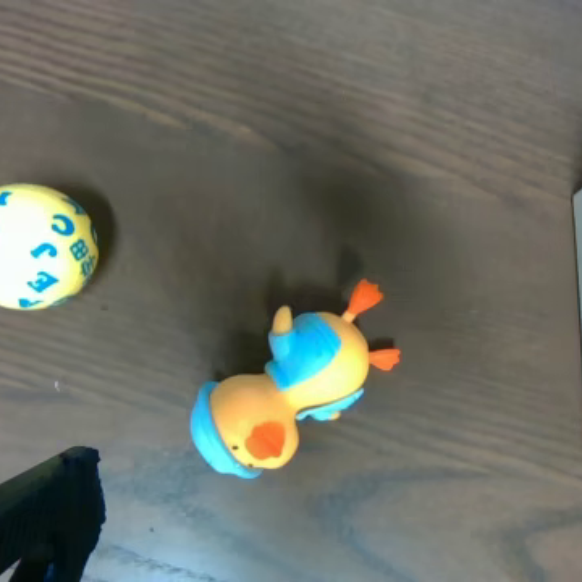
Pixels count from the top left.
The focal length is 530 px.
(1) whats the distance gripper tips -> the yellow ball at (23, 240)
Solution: It's 22.3cm.
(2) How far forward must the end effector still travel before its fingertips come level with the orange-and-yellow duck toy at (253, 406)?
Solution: About 13.5cm, forward only.
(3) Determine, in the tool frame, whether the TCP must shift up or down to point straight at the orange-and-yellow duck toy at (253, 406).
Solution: You'd move down.
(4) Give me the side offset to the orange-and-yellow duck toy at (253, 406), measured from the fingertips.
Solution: Probably 4.5cm to the left.
